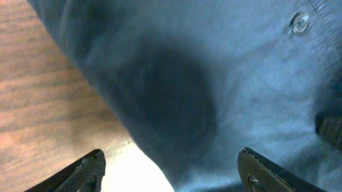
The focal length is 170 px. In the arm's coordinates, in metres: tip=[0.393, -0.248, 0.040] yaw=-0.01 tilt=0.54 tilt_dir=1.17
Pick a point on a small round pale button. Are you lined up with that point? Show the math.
Small round pale button: at (300, 22)
Spot straight below the gripper: (158, 139)
Gap right in the picture: about 0.113 m
Gap up in the picture: about 0.097 m
Picture right, in the arm's axes = (cos(yaw), sin(yaw)) = (cos(-0.01), sin(-0.01)) = (1.000, -0.010)
Picture up, in the arm's axes = (-sin(yaw), cos(yaw)) = (0.010, 1.000)
Move = gap right * picture right + gap up * picture up = 0.113 * (1.000, -0.010) + 0.097 * (0.010, 1.000) = (0.114, 0.096) m
Target = tip + move = (0.393, -0.248) + (0.114, 0.096) = (0.507, -0.152) m
Distance to move = sqrt(0.114^2 + 0.096^2) = 0.149 m
Lined up (within 0.02 m)? 0.149 >= 0.02, so no
